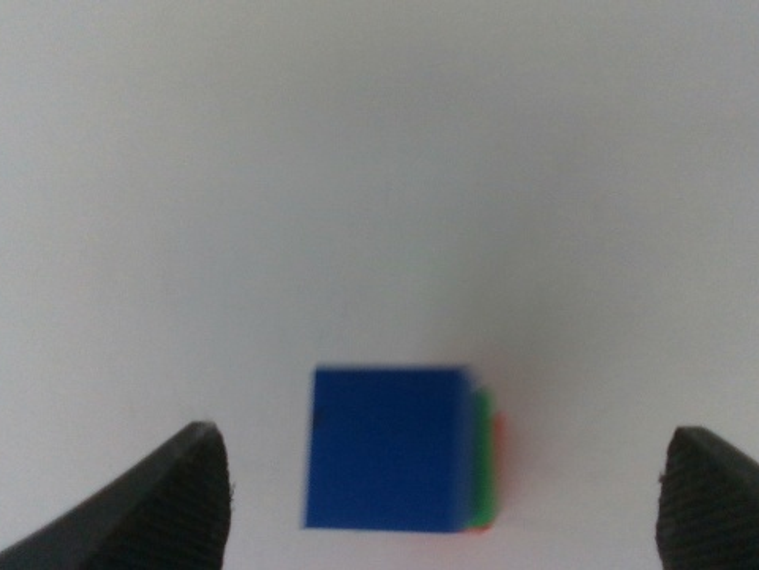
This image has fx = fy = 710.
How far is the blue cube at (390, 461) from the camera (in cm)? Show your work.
True size ~ 4.7 cm
Opposite edges: (388, 528), (393, 369)
Apparent size = sqrt((393 - 388)**2 + (528 - 369)**2) = 159 px
Distance from the camera = focal length * true size / apparent size = 710 * 4.7 / 159 = 21.0 cm
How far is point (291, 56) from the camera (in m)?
0.42
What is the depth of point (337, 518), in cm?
21.4
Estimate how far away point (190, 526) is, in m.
0.10
